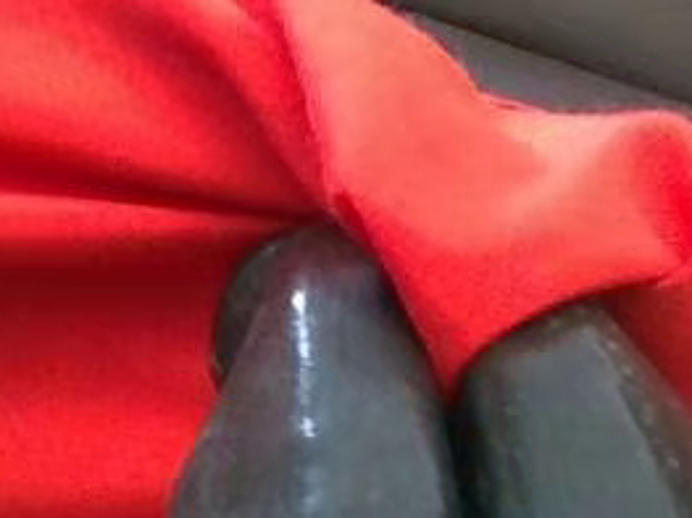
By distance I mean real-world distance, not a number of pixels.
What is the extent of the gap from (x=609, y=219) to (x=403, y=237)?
0.015 m

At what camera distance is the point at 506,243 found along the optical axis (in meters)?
0.069

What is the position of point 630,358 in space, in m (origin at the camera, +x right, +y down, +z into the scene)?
(0.017, 0.006, 0.066)

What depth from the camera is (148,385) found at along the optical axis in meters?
0.100

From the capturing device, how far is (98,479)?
10.2cm

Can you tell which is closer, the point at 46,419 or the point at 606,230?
the point at 606,230

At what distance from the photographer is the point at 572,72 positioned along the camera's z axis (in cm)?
83.8

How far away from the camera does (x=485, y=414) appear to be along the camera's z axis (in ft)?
0.206

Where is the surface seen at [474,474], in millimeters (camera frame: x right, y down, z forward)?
(7, 12, 62)

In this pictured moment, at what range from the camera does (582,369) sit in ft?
0.208

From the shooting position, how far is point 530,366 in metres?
0.064

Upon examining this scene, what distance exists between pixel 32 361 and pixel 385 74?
0.045 metres

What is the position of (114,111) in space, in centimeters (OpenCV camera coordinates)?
(-1.9, -1.2, 8.8)

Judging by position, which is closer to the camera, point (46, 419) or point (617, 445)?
point (617, 445)

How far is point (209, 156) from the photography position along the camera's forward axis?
0.291ft

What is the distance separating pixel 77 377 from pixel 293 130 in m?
0.034

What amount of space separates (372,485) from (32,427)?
5.4cm

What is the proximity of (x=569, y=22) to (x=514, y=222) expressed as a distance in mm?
810

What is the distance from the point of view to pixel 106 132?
8.8 centimetres
